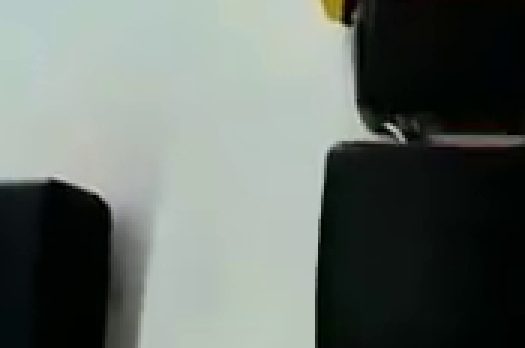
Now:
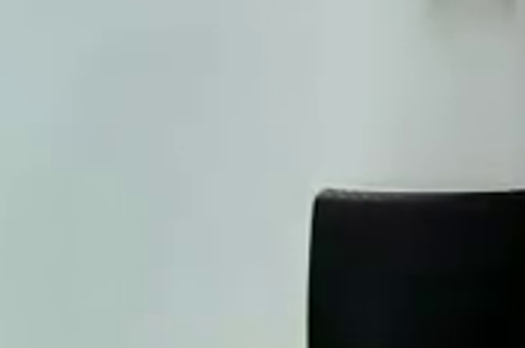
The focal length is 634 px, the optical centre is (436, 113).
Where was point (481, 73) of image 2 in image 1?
[90, 108]
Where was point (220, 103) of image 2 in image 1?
out of view
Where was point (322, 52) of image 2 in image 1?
[5, 90]
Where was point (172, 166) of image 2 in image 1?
out of view
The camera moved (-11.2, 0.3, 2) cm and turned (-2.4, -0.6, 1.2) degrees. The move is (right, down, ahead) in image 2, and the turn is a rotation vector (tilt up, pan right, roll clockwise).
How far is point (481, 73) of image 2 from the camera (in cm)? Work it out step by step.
Match in image 1: (90, 108)
Lens distortion: too large to triangulate
Depth ~ 14.9 cm
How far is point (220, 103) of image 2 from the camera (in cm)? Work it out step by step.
Match in image 1: out of view, so can't triangulate
Depth ~ 15.1 cm
